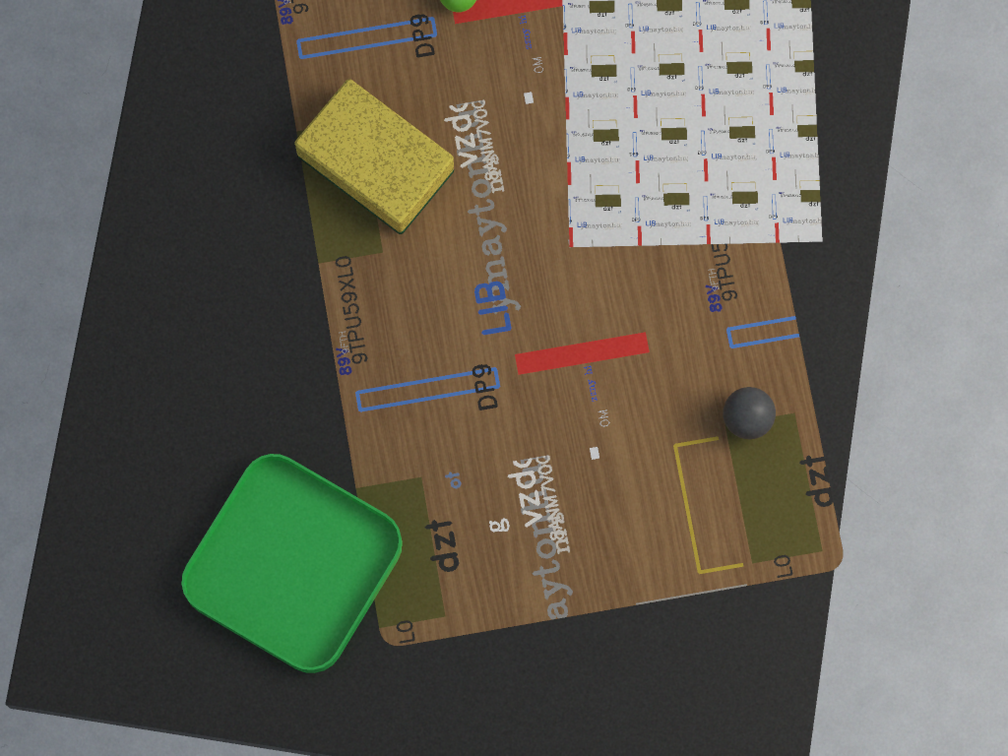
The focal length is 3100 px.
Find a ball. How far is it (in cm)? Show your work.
Position in the image: (749, 412)
Opposite edges: (723, 412), (775, 412)
Size in pixels = 775 − 723 = 52 px
Real size ≈ 4.2 cm
Depth = focal length × real size / size in pixels = 3100 × 4.2 / 52 = 250.4 cm
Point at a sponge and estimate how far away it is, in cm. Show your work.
Position in the image: (374, 157)
Opposite edges: (318, 113), (430, 198)
Size in pixels = √((430 − 318)² + (198 − 113)²) = 141 px
Real size ≈ 11.7 cm
Depth = focal length × real size / size in pixels = 3100 × 11.7 / 141 = 257.2 cm
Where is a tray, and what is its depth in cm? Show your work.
Position in the image: (291, 563)
Opposite edges: (246, 639), (338, 486)
Size in pixels = √((338 − 246)² + (639 − 486)²) = 179 px
Real size ≈ 14.4 cm
Depth = focal length × real size / size in pixels = 3100 × 14.4 / 179 = 249.4 cm
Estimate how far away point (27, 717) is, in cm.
321.4
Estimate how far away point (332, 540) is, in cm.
251.2
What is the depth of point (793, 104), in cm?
260.1
